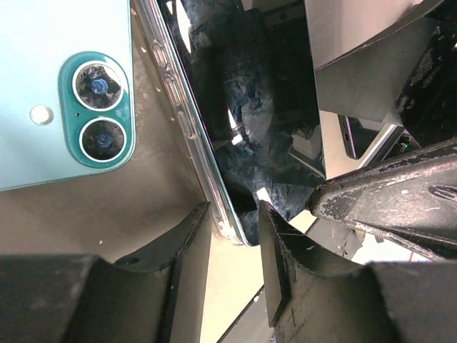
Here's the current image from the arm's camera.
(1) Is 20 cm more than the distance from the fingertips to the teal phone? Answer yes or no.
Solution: yes
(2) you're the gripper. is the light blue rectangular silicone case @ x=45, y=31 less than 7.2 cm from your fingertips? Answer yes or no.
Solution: no
